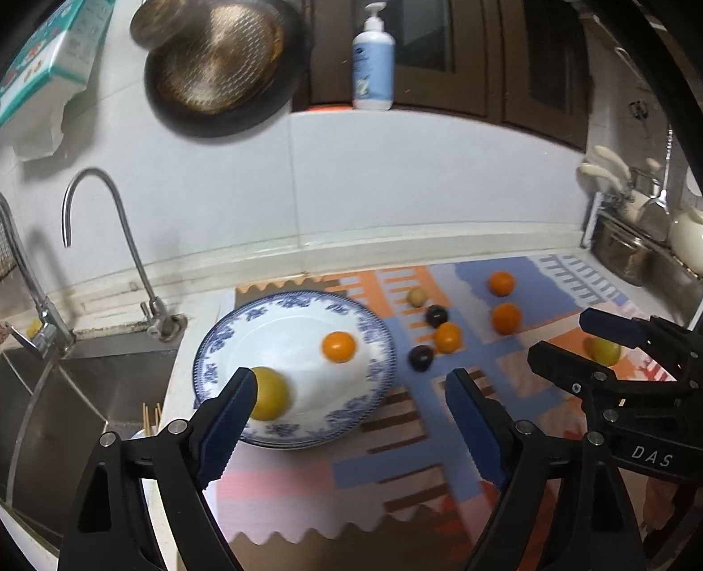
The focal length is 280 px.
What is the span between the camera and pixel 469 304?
36.3 centimetres

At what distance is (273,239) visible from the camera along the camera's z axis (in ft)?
1.339

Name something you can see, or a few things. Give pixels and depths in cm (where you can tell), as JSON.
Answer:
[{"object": "orange fruit", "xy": [339, 346], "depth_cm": 26.8}, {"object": "soap bottle", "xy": [373, 61], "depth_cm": 29.3}, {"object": "pan", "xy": [220, 61]}, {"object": "blue-and-white plate", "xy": [229, 338], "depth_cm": 30.2}, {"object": "yellow-green fruit", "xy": [271, 394], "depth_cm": 20.5}, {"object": "sink", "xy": [63, 397]}]

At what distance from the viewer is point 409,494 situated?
6.40 inches

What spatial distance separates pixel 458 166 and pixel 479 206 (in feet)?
0.305

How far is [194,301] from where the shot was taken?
38.3cm

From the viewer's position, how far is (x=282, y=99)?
286mm

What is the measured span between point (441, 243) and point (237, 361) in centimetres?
37.1

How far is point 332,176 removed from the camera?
0.376m

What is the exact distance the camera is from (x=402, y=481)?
17.3 centimetres

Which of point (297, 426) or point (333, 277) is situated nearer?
point (297, 426)

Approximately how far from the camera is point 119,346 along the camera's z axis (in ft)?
1.025

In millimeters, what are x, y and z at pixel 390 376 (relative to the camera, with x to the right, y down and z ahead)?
(37, 86, 250)

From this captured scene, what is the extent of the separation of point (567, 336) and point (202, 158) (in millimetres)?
565

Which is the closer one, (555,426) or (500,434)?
(500,434)

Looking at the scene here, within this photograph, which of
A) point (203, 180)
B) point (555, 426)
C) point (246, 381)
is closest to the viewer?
point (246, 381)

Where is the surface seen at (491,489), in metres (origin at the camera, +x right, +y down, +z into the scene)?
(0.114, 0.163, 0.155)

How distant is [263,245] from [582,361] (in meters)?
0.411
